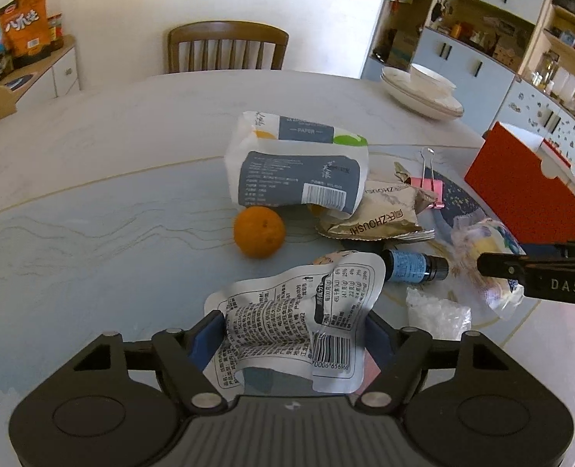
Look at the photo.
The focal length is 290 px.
Is the white pouch seen at <295, 317> further back in the scene than the orange seen at <259, 231>? Answer yes or no.

No.

Estimate the extra distance from the camera to the spot at <75, 205> compared with the spot at <152, 406>.

6.4 inches.

Taking depth into account, what's the distance between the orange seen at <259, 231> and the white pouch seen at <295, 317>?

3.3 inches.

From the camera's point of view, how much farther is the spot at <82, 151> than the spot at <373, 269>?

5.5 inches.

What's the camera's distance to the spot at <381, 219>?

8.5 inches.

At what distance from the camera does the spot at <192, 135> appear?

12.1 inches.

